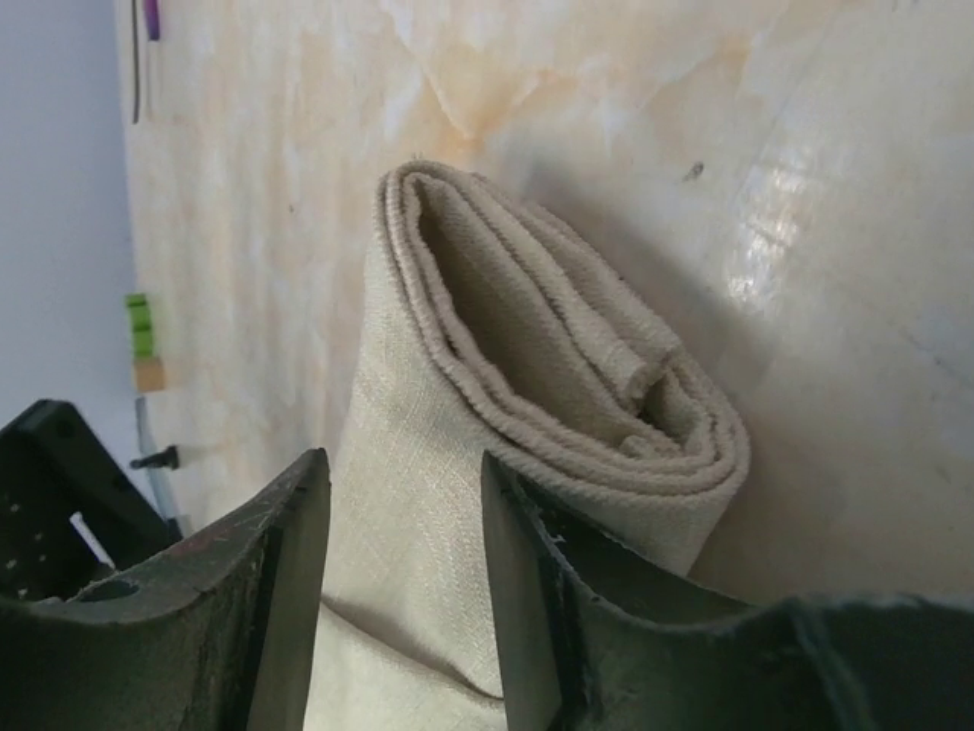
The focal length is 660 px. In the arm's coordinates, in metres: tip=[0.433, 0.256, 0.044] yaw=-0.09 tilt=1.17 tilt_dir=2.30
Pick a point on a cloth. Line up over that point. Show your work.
Cloth: pixel (524, 364)
Spot straight below the gripper: (428, 456)
Gap right in the picture ≈ 0.029 m
Gap up in the picture ≈ 0.026 m
Picture right, in the arm's axes = (cos(yaw), sin(yaw)) = (cos(-0.09), sin(-0.09)) = (0.996, -0.090)
Picture up, in the arm's axes = (-sin(yaw), cos(yaw)) = (0.090, 0.996)
Move = gap right × picture right + gap up × picture up = 0.029 × (0.996, -0.090) + 0.026 × (0.090, 0.996) = (0.031, 0.023) m
Goal = tip + move = (0.433, 0.256) + (0.031, 0.023) = (0.464, 0.279) m
Distance to move = √(0.031² + 0.023²) = 0.039 m
Lined up already (within 0.02 m)? 0.039 ≥ 0.02, so no
